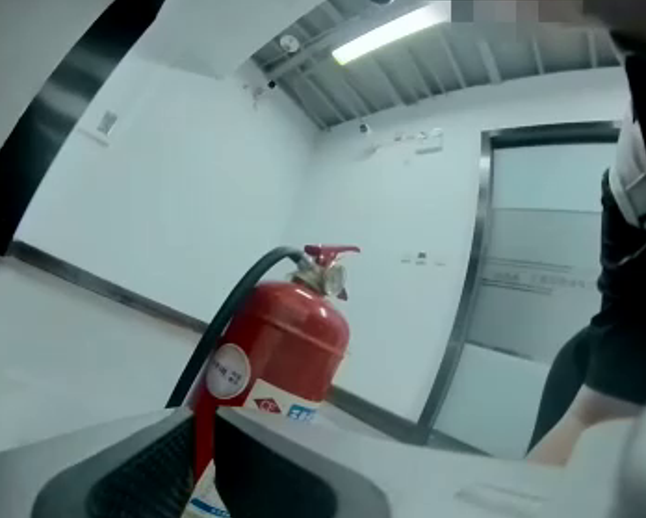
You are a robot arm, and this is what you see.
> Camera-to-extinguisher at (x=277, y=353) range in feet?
0.8
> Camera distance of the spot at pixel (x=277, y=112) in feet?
10.8
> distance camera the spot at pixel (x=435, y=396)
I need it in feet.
6.1
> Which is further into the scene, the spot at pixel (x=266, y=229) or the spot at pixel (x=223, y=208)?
spot at pixel (x=266, y=229)
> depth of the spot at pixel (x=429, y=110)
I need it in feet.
9.7
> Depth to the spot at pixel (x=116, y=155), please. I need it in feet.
6.2
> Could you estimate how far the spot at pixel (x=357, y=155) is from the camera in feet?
10.8
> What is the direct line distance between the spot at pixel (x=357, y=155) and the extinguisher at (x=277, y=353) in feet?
11.0
